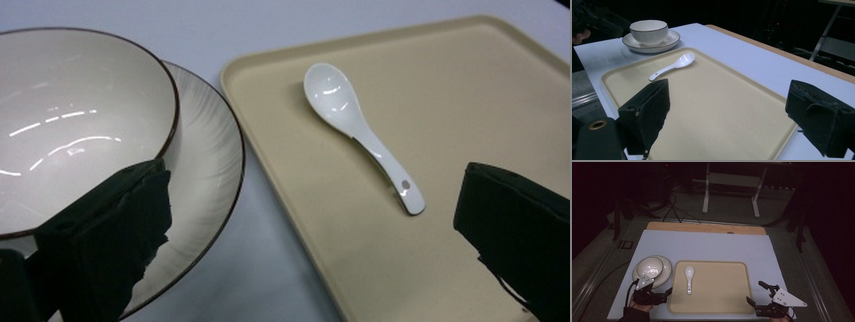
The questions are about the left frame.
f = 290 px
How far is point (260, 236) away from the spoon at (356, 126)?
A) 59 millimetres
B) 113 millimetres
B

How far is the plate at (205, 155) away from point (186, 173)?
17 millimetres

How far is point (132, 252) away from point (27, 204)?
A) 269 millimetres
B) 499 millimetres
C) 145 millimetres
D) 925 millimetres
C

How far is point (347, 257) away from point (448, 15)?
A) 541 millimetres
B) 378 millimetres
B

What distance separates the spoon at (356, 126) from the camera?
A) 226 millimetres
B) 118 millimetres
A

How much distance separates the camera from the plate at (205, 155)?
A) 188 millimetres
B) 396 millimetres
A

